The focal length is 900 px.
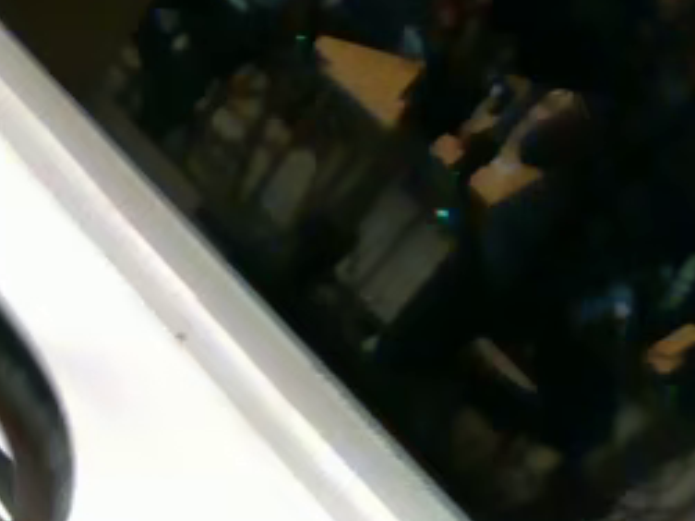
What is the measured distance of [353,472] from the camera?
498 millimetres

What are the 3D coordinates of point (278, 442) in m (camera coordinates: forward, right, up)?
(0.500, -0.039, -0.100)

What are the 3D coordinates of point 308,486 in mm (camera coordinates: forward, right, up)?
(491, -22, -121)

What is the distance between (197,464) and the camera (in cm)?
51.9

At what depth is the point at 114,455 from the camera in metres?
0.546

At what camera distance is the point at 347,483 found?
49.6 cm

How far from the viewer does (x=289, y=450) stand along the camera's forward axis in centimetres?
49.9

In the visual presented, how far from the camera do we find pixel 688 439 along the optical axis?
2.921 meters

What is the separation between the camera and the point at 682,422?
2925 millimetres

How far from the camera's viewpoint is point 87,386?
55.2cm

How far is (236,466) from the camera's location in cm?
50.7
